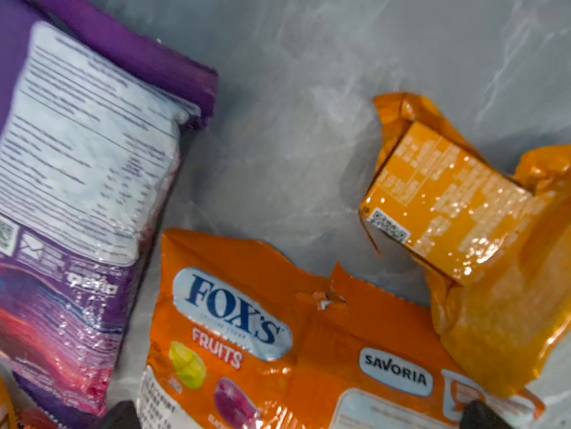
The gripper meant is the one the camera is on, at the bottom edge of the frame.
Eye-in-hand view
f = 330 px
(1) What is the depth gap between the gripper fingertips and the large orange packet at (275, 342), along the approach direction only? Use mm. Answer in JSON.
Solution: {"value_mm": 15}
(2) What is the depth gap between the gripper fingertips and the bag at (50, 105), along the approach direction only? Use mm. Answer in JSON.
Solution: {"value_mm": 54}
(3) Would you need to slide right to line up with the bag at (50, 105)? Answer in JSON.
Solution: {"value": false}
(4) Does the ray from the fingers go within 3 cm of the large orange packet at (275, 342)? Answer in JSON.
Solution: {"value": true}
